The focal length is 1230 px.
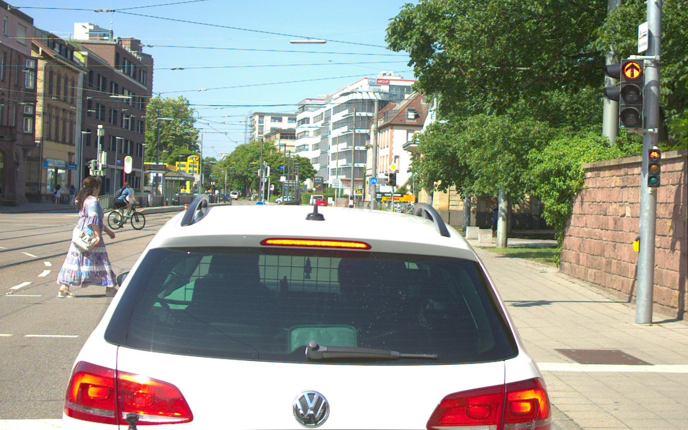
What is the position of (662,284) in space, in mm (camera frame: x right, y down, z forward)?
(3799, 872, 14556)

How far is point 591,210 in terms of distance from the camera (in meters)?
21.5

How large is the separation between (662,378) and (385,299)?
6721mm

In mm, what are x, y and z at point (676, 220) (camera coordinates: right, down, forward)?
(4425, 134, 16238)

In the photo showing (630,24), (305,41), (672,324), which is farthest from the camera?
(305,41)

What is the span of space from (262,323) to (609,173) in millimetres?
17279

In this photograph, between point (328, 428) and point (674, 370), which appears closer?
point (328, 428)

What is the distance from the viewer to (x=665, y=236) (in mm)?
14601

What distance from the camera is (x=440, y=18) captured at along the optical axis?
26149 millimetres

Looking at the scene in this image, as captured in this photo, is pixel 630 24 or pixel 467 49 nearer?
pixel 630 24

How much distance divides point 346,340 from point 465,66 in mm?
24689

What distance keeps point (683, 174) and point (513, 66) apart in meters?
14.5

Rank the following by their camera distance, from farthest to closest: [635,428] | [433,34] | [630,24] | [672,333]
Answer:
[433,34] → [630,24] → [672,333] → [635,428]

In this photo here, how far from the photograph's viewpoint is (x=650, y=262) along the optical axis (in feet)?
57.0

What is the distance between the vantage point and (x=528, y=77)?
29.2m

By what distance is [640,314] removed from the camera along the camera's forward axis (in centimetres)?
1626

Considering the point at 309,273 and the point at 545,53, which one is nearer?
the point at 309,273

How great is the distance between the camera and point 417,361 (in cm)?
371

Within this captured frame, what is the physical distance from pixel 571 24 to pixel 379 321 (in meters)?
22.7

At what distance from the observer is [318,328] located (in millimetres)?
3900

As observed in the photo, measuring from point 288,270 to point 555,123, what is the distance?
34.9m

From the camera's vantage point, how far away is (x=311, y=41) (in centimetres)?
5799

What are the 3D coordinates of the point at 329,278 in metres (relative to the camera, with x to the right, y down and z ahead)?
(-0.04, 0.22, 3.92)
